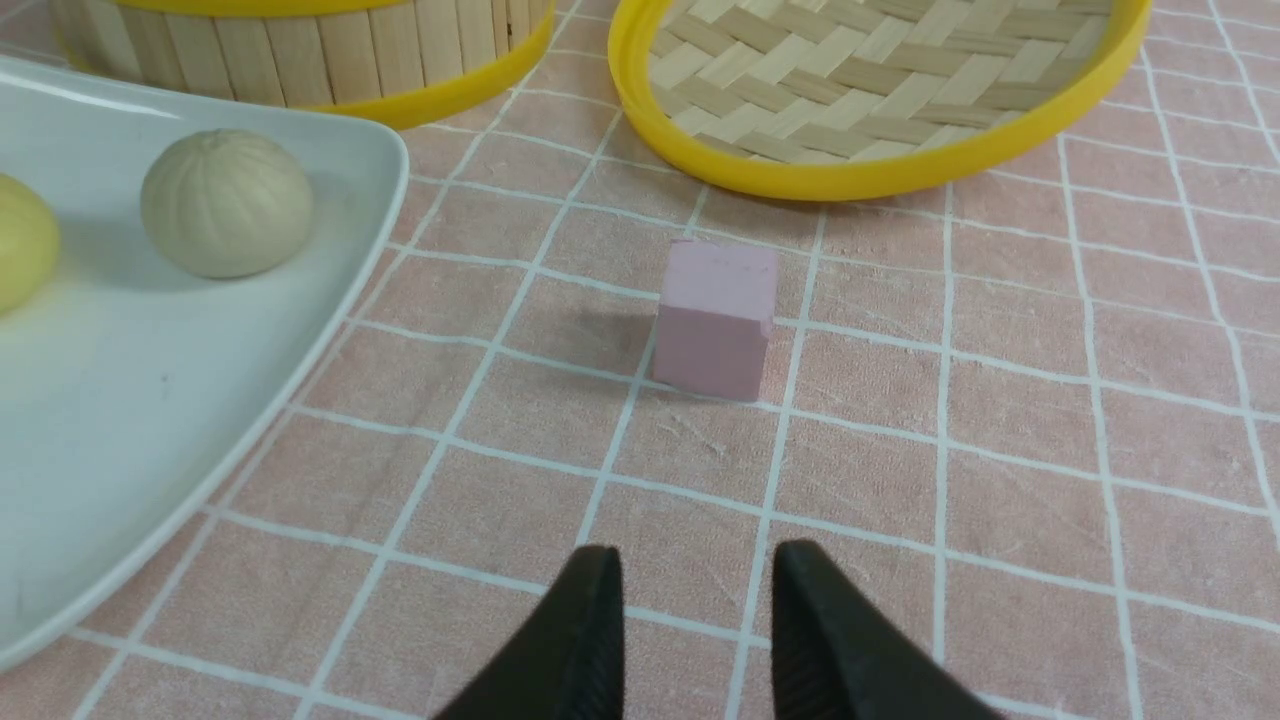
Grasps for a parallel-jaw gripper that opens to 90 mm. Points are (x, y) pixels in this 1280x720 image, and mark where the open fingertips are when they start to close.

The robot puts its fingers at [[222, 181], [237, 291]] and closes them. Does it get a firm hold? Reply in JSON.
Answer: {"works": true}

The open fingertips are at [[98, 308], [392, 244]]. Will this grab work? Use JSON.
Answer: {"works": false, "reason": "slips"}

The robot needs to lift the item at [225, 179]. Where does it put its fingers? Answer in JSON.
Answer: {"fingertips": [[92, 253], [367, 188]]}

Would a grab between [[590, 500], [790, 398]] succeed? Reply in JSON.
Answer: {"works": false, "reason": "slips"}

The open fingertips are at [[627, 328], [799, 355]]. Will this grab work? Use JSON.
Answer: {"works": true}

